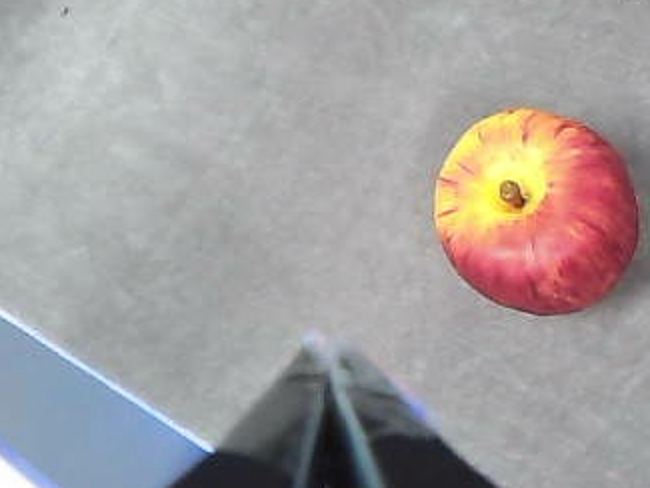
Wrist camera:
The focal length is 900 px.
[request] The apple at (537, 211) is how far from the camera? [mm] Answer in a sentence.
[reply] From the viewpoint of this photo, the apple at (537, 211) is 300 mm away.
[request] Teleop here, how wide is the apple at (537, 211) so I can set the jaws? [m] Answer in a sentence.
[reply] The width of the apple at (537, 211) is 0.068 m.
